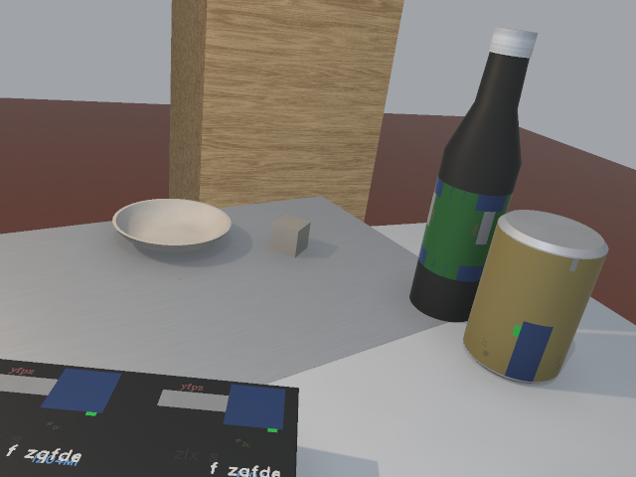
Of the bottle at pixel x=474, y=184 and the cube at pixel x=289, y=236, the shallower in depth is the bottle.
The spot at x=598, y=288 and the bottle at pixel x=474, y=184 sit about 2.39 m from each other.
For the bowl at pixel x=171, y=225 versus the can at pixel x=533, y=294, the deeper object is the bowl.
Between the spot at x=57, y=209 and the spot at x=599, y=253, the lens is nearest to the spot at x=599, y=253.
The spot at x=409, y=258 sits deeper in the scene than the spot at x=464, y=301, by 0.11 m.
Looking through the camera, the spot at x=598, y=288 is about 2.46 m away.
